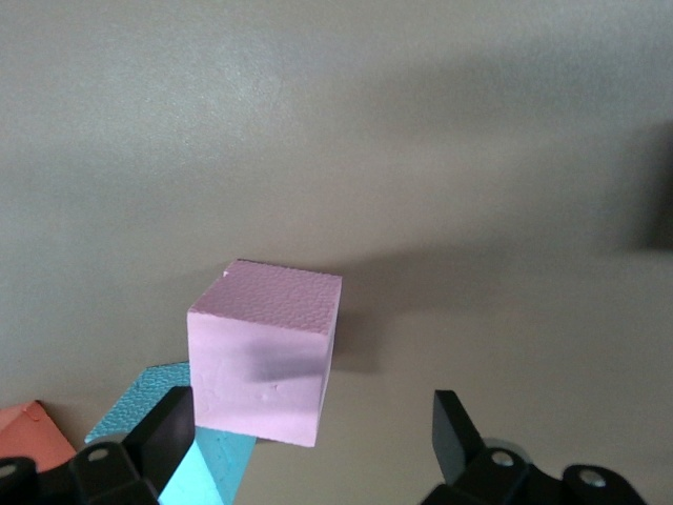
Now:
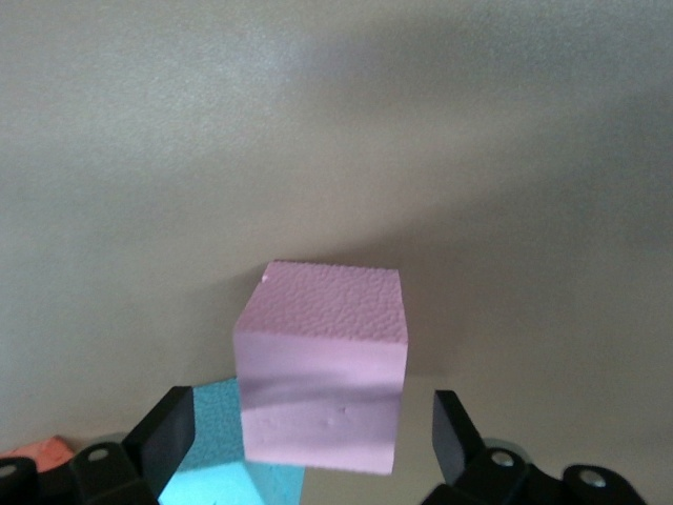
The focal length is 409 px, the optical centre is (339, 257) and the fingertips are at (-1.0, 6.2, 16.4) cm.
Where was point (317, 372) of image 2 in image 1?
[255, 353]
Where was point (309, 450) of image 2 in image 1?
[246, 420]
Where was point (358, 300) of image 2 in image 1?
[298, 297]
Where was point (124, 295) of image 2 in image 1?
[108, 278]
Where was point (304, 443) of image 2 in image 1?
[242, 413]
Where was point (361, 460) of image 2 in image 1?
[289, 431]
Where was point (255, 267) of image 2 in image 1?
[220, 264]
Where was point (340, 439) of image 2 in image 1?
[272, 411]
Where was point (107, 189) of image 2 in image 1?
[101, 187]
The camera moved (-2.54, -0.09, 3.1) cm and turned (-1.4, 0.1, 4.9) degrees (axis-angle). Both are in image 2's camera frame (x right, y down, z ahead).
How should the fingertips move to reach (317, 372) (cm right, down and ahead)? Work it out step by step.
Match in image 1: (255, 353)
Lens distortion: small
Without the rotation = (255, 353) rotated by (1.4, -0.1, -4.9) degrees = (263, 349)
Parallax in x = 263 - 317 = -54 px
Pixels from centre = 263 - 339 = -76 px
Depth = (focal length · move right - pixels from centre · move ahead) / parallax = (409 · (-2.54) - (-76) · 3.1) / (-54) = (-1038.86 - (-235.6)) / (-54) = -803.26 / (-54) = 14.9 cm
Right of the camera = (x - centre x) · depth / focal length = (317 - 339) · 14.9 / 409 = -0.8 cm
Down from the camera = (y - centre y) · depth / focal length = (372 - 257) · 14.9 / 409 = 4.2 cm
Offset = (right, down, depth) - fingertips = (-0.8, 4.2, 14.9) - (-1.0, 6.2, 16.4) = (0.2, -2.0, -1.5) cm
If I closed now, would that point be between the fingertips? no
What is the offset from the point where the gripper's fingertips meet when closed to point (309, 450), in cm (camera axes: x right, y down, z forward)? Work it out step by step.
Match in image 1: (246, 420)
Lens distortion: small
Without the rotation = (246, 420) rotated by (1.4, -0.1, -4.9) degrees = (260, 416)
Parallax in x = 260 - 309 = -49 px
Pixels from centre = 260 - 339 = -79 px
Depth = (focal length · move right - pixels from centre · move ahead) / parallax = (409 · (-2.54) - (-79) · 3.1) / (-49) = (-1038.86 - (-244.9)) / (-49) = -793.96 / (-49) = 16.2 cm
Right of the camera = (x - centre x) · depth / focal length = (309 - 339) · 16.2 / 409 = -1.2 cm
Down from the camera = (y - centre y) · depth / focal length = (450 - 257) · 16.2 / 409 = 7.6 cm
Offset = (right, down, depth) - fingertips = (-1.2, 7.6, 16.2) - (-1.0, 6.2, 16.4) = (-0.2, 1.4, -0.2) cm
If I closed now, would that point be between the fingertips? maybe
